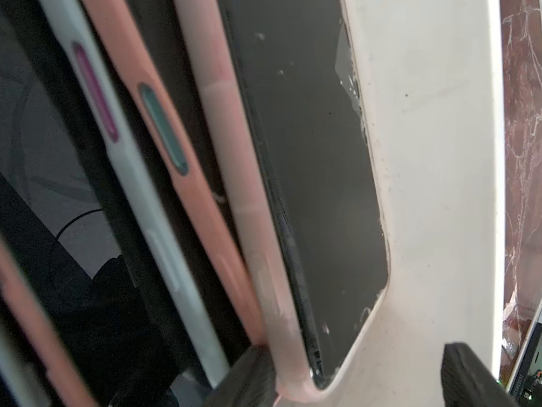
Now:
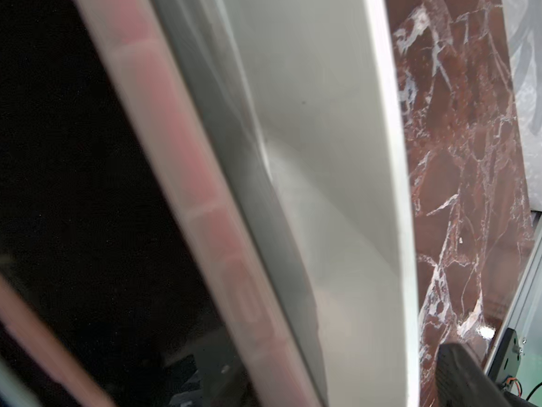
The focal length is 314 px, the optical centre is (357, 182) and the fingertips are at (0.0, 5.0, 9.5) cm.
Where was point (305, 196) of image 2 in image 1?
[393, 181]
